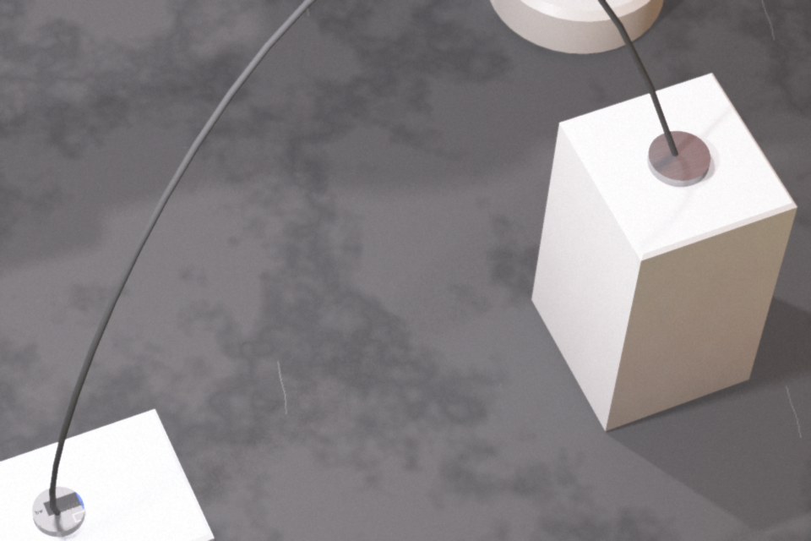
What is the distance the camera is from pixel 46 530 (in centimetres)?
131.2

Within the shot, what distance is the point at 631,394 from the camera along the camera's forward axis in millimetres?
1377

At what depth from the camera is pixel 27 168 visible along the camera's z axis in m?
1.472

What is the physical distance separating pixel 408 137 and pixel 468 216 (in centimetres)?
5.9

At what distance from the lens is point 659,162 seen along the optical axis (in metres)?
1.300

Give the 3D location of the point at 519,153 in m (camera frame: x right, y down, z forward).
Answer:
(0.060, -0.062, 1.495)

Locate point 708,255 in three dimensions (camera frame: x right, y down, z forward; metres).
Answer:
(0.139, -0.007, 1.300)

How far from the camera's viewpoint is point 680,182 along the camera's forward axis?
4.252ft

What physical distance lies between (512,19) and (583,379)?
0.758 feet

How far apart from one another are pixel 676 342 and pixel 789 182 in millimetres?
177

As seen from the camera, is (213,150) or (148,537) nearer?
(148,537)

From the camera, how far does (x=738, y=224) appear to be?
1290mm

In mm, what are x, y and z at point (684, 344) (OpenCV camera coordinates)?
(134, 35, 1359)

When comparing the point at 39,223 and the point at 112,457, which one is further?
the point at 39,223

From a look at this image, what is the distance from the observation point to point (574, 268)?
1364 millimetres

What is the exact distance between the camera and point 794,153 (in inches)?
59.23

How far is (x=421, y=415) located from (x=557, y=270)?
0.098 m

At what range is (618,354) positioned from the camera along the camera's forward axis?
1.343 meters

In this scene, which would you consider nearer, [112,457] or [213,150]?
[112,457]

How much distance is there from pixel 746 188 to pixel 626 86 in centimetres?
23.5

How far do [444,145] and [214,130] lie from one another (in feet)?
0.399
